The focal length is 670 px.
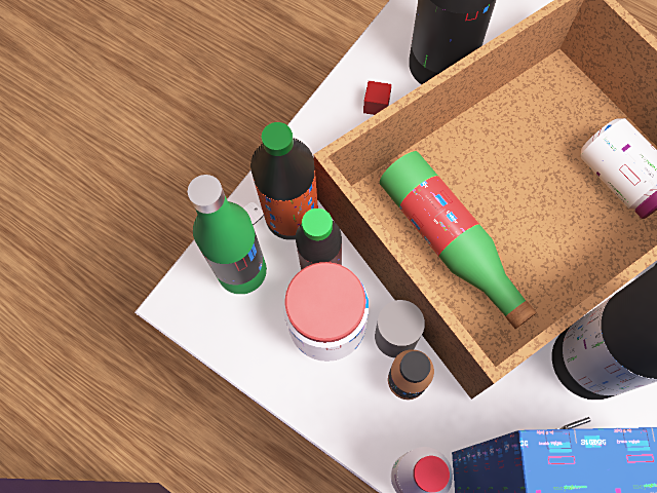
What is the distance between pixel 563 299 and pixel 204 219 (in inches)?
16.95

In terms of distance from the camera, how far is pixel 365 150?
0.775 m

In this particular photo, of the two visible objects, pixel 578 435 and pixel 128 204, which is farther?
pixel 128 204

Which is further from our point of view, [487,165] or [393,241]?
[487,165]

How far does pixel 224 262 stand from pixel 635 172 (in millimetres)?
477

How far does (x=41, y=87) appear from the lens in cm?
175.2

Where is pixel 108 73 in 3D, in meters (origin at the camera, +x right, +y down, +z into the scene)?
(-0.576, -0.453, 1.762)

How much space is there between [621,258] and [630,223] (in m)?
0.048

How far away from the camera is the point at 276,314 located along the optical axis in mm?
789

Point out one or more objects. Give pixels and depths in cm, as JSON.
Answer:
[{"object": "jar", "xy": [325, 311], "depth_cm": 68.1}, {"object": "bottle", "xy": [411, 374], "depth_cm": 67.0}]

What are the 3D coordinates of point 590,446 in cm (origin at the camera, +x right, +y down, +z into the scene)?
(17.5, 13.3, 44.8)

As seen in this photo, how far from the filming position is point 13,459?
1.439 metres

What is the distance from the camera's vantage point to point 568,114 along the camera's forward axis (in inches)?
34.14

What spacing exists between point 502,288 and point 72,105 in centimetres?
136.7

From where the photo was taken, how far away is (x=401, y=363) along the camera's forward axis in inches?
26.52

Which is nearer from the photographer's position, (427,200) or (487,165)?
(427,200)

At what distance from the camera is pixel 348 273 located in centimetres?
69.4

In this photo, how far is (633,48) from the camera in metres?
0.788
